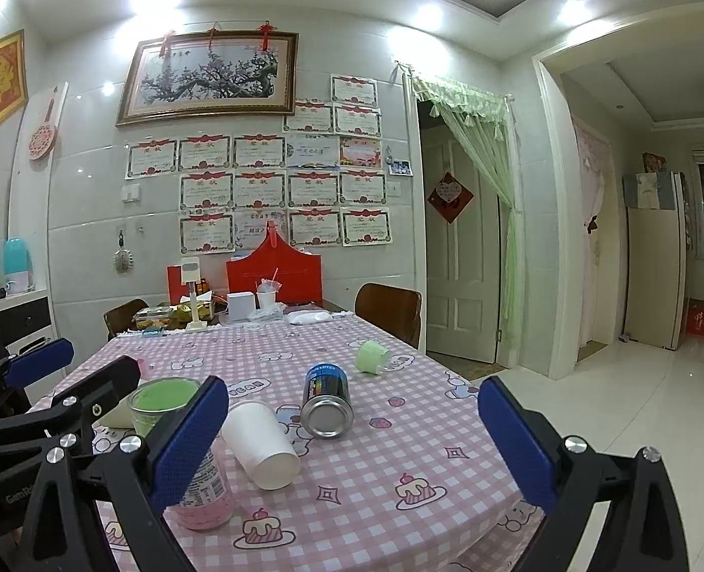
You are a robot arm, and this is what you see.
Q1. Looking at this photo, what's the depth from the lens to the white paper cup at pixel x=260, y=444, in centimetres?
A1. about 26.8 cm

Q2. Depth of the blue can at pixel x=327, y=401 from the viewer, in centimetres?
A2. about 35.4 cm

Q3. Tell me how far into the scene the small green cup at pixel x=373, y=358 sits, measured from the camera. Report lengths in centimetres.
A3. about 54.7 cm

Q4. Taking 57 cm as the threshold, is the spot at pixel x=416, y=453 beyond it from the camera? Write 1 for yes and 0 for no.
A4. 0

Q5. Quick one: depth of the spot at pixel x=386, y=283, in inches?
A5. about 67.8 in

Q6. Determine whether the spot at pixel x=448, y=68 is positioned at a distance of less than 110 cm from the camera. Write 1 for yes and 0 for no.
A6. 0

